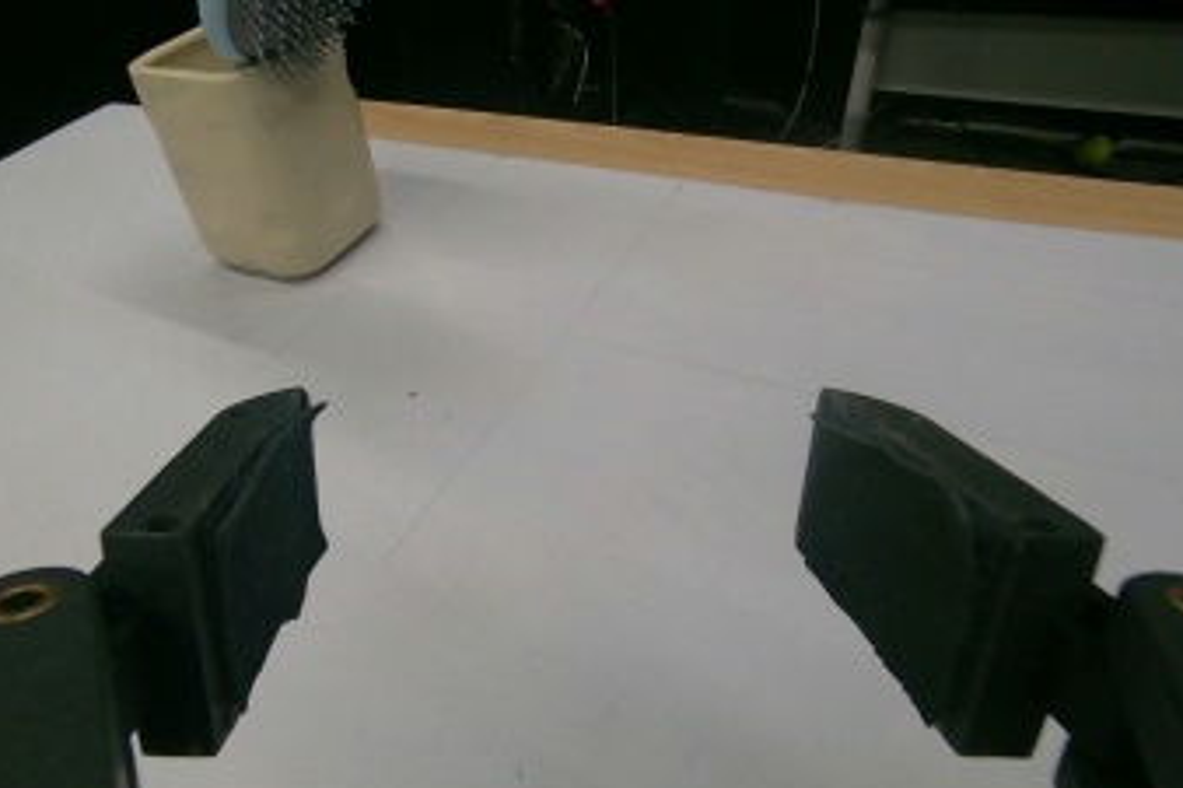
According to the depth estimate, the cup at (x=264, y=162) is 13.6 inches from the camera.
